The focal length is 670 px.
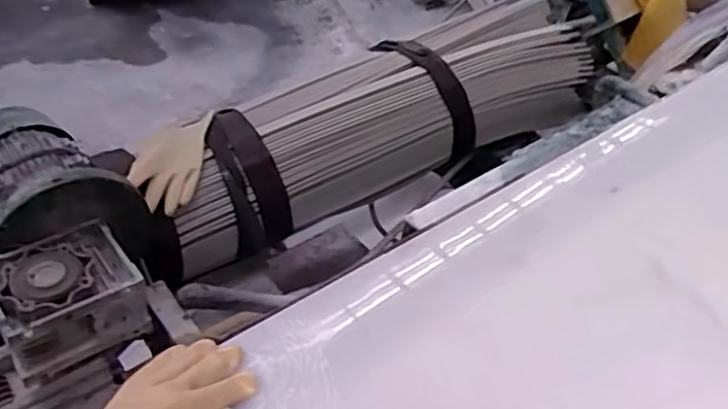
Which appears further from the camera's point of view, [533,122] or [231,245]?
[533,122]

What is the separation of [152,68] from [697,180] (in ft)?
6.760

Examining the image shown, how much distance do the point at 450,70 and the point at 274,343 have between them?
0.645m

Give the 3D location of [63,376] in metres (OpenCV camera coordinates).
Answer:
(-0.326, 0.187, 0.713)

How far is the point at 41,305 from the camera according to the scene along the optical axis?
0.666 m

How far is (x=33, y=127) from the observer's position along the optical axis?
849mm

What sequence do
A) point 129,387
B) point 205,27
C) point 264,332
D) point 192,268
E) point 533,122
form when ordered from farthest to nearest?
point 205,27, point 533,122, point 192,268, point 264,332, point 129,387

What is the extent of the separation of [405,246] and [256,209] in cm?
28.8

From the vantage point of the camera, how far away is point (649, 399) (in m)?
0.737

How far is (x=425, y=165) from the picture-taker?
120.2 cm

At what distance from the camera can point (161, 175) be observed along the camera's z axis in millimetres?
1011

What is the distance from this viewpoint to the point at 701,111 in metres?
1.119

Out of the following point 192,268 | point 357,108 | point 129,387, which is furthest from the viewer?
point 357,108

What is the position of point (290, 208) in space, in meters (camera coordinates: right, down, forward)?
(-0.117, 0.006, 1.051)

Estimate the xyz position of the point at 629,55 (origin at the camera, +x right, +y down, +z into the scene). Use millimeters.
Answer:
(563, -318, 1440)

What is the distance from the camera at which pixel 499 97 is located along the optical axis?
1.206m

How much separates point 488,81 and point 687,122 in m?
0.323

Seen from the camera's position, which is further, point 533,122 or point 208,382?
point 533,122

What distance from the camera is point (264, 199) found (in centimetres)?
104.0

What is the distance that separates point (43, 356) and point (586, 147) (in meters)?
0.778

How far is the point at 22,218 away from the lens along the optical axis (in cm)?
72.2

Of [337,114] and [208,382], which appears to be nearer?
[208,382]

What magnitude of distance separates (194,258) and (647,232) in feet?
2.154
